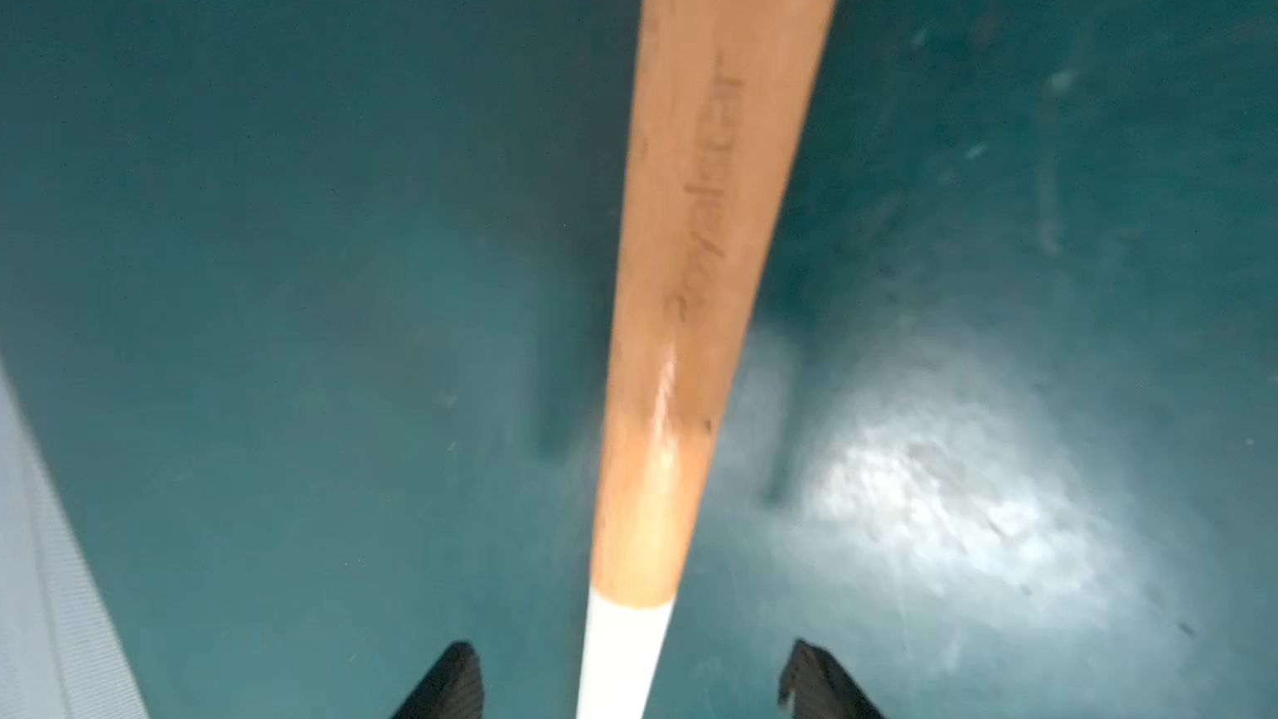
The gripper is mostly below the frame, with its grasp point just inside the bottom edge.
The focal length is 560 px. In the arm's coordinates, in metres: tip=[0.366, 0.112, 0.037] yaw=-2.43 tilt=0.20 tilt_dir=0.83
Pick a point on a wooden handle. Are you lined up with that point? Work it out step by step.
Wooden handle: pixel (735, 20)
Where the gripper would land: (647, 618)
Gap right in the image ≈ 0.010 m
Gap up in the image ≈ 0.092 m
Image right, in the arm's axes = (cos(yaw), sin(yaw)) = (cos(-2.43), sin(-2.43)) = (-0.757, -0.653)
Image up, in the arm's axes = (-sin(yaw), cos(yaw)) = (0.653, -0.757)
Move = gap right × image right + gap up × image up = 0.010 × (-0.757, -0.653) + 0.092 × (0.653, -0.757) = (0.053, -0.076) m
Goal = tip + move = (0.366, 0.112) + (0.053, -0.076) = (0.419, 0.036) m
Length of the move = √(0.053² + (-0.076)²) = 0.093 m
Lined up (within 0.02 m)? 0.093 ≥ 0.02, so no
